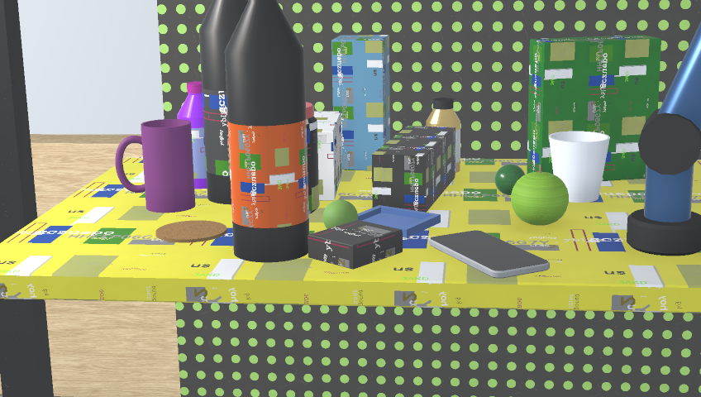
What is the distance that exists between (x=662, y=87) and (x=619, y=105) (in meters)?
0.43

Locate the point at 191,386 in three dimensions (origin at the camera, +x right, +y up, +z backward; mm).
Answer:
(-318, -376, -2184)

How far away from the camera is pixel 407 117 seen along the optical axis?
200.3cm

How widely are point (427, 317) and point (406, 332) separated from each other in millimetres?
53

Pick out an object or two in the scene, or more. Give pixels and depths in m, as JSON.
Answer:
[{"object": "box", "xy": [593, 96], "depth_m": 1.541}]

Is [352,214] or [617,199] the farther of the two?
[617,199]

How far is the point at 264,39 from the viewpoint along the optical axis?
3.849ft

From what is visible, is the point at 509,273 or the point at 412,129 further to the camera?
the point at 412,129

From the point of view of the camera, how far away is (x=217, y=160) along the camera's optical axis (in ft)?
4.84

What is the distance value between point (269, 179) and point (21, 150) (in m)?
1.77

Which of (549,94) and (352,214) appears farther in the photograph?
(549,94)

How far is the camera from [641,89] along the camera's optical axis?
155.2 cm

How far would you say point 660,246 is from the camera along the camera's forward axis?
47.96 inches

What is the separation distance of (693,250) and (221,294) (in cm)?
52.6

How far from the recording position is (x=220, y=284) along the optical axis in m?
1.18

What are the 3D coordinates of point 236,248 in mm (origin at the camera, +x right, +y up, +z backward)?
(-131, -57, -1247)

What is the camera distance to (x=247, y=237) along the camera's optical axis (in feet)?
4.02

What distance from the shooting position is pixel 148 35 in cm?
496.7
